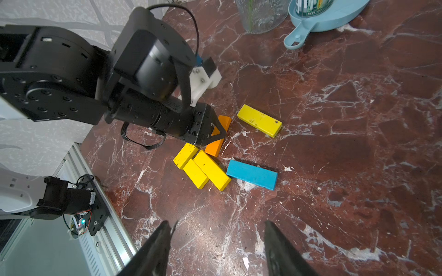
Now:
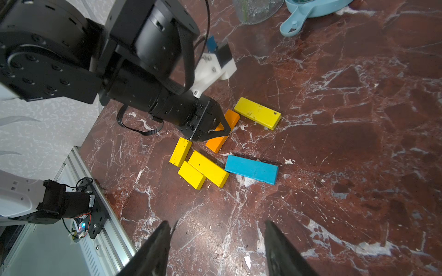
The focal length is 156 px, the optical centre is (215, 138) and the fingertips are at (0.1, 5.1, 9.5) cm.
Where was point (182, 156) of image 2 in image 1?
[186, 160]
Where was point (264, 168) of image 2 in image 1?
[264, 174]
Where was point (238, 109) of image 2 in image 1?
[241, 116]
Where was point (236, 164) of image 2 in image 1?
[237, 169]
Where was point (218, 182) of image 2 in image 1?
[220, 185]
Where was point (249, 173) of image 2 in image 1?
[249, 178]
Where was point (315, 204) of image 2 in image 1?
[312, 211]
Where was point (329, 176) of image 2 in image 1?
[325, 185]
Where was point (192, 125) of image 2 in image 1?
[193, 131]
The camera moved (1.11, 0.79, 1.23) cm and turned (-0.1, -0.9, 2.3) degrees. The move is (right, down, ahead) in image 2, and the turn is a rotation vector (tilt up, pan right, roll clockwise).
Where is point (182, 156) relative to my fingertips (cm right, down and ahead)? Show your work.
Match in image 1: (186, 160)
Lens distortion: small
Without the rotation = (186, 160) rotated by (0.1, 0.9, -2.3) degrees = (189, 161)
Shift in x = 189 - 182 = 7 px, too small to triangulate
Depth by eye ≈ 35.1 cm
Right of the camera ≈ -7.4 cm
Down from the camera ≈ 3.8 cm
Offset = (right, down, depth) - fingertips = (-7.4, 3.8, 35.1) - (0.1, 5.1, 9.5) = (-7.5, -1.3, 25.6) cm
If I closed now, would that point be between the fingertips? no
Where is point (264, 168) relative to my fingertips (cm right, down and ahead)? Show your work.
Match in image 1: (264, 174)
Lens distortion: small
Without the rotation = (264, 174) rotated by (0.1, 0.9, -2.3) degrees = (268, 172)
Shift in x = 268 - 264 = 4 px, too small to triangulate
Depth by eye ≈ 26.0 cm
Right of the camera ≈ 8.2 cm
Down from the camera ≈ 4.7 cm
Offset = (right, down, depth) - fingertips = (8.2, 4.7, 26.0) - (0.1, 5.1, 9.5) = (8.1, -0.4, 16.5) cm
If I closed now, would that point be between the fingertips? no
